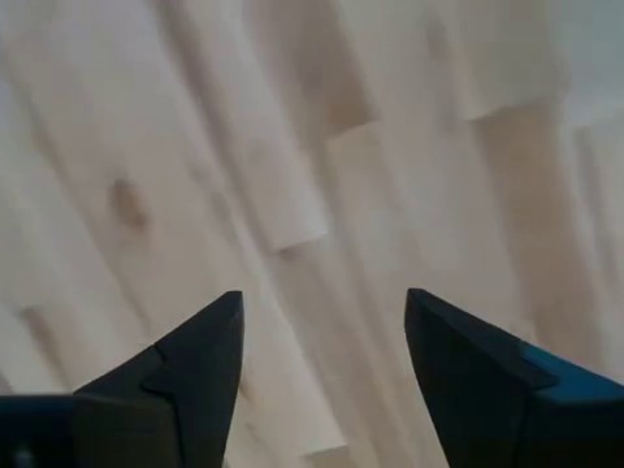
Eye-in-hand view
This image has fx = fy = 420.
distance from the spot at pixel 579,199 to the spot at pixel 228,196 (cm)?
18.9 centimeters

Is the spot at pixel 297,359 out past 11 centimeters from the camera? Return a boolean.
True

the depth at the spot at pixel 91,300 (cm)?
26.9 centimeters

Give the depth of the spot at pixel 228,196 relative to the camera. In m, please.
0.241 meters

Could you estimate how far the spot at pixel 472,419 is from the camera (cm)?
7.6 centimeters

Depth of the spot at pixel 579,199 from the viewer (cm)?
22.7 centimeters

